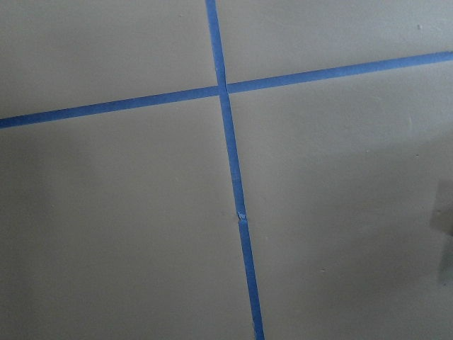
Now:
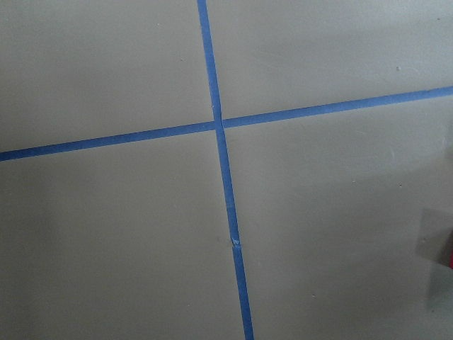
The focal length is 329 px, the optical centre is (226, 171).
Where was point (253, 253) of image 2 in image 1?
[260, 227]
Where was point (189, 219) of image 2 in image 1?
[192, 192]
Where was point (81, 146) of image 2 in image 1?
[73, 115]
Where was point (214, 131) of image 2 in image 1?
[217, 97]
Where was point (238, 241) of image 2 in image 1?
[244, 215]
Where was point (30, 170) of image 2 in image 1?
[18, 141]
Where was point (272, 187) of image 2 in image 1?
[281, 157]
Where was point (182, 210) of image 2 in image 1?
[185, 182]
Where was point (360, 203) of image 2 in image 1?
[374, 174]
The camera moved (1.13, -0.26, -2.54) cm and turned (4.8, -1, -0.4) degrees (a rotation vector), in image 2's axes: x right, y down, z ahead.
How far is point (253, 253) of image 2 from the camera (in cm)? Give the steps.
Match in image 1: (260, 227)
Lens distortion: small
Corrected for the turn = (260, 227) rotated by (-4.8, 1, 0.4) degrees = (266, 256)
Shift in x = 266 - 253 = 13 px
Pixels from centre = 266 - 226 = 40 px
Depth = (focal length * move right - pixels from centre * move ahead) / shift = (329 * 1.13 - 40 * (-2.54)) / 13 = (371.77 - (-101.6)) / 13 = 473.37 / 13 = 36.4 cm
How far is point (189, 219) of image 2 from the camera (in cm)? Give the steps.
Match in image 1: (192, 192)
Lens distortion: small
Corrected for the turn = (192, 192) rotated by (-4.8, 1, 0.4) degrees = (197, 220)
Shift in x = 197 - 189 = 8 px, too small to triangulate
Estimated depth: about 36.8 cm
